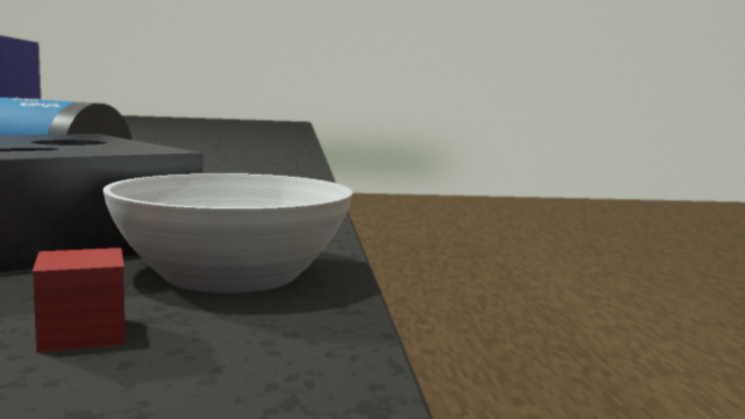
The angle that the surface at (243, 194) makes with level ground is 68 deg.
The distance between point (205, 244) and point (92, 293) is 50 mm.
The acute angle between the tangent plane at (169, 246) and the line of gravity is 30 deg.
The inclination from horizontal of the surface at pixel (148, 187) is 77 deg.
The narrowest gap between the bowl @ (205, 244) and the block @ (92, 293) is 19 mm.
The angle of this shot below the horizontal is 10 deg.
